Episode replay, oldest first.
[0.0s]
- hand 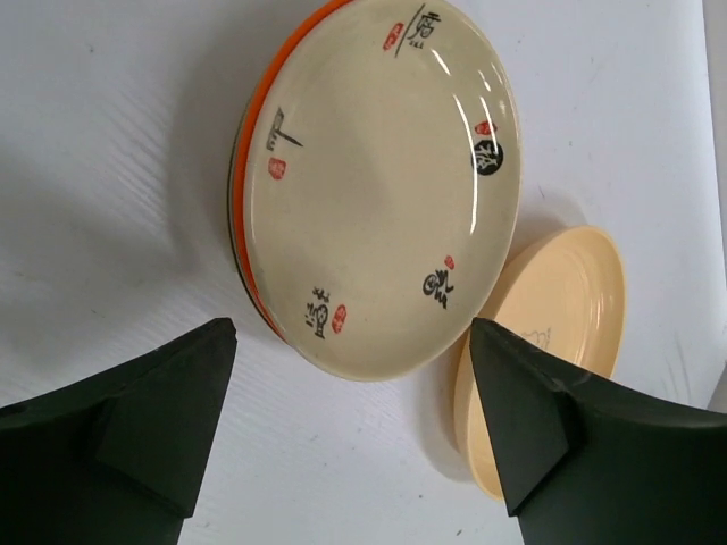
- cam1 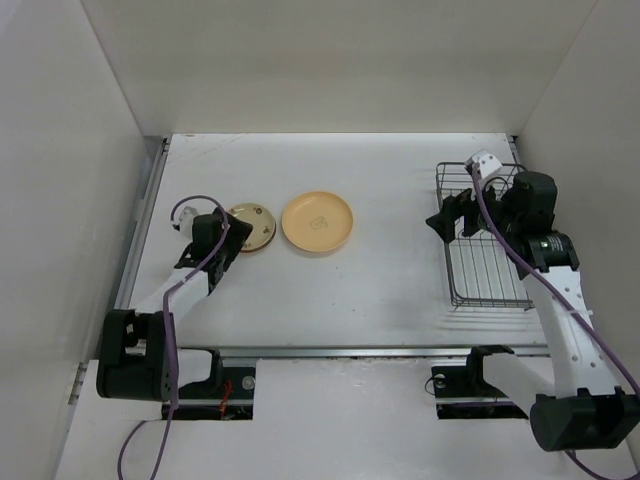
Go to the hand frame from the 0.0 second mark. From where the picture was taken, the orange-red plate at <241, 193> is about 14.0cm away.
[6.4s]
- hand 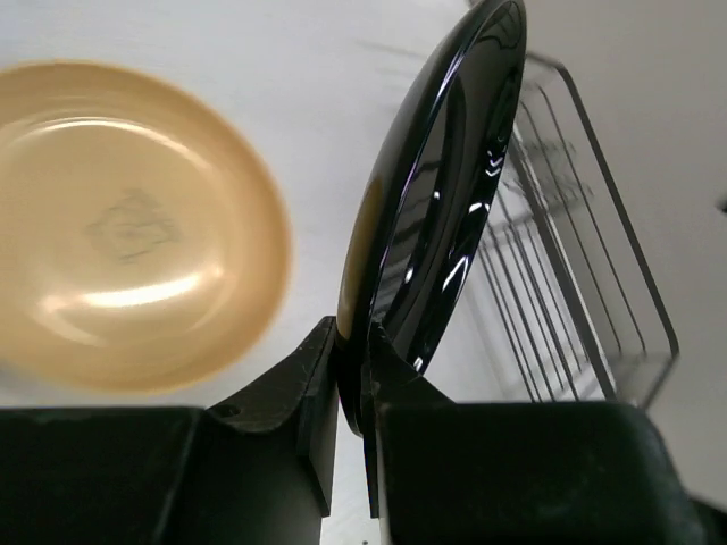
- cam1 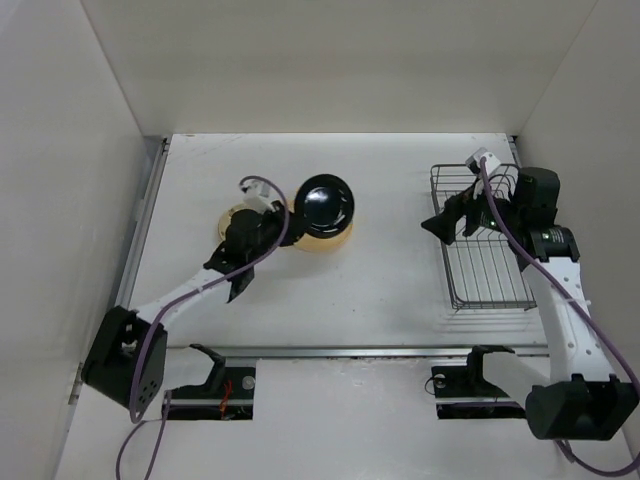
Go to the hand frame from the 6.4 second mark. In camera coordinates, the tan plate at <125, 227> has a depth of 26.7cm.
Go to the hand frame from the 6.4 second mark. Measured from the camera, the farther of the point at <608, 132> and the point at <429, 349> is the point at <608, 132>.
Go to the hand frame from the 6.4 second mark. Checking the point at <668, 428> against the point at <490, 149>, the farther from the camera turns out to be the point at <668, 428>.
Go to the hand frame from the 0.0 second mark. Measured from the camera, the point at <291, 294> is 16.6cm away.
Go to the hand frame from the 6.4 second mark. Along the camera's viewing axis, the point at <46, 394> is 22.3cm out.
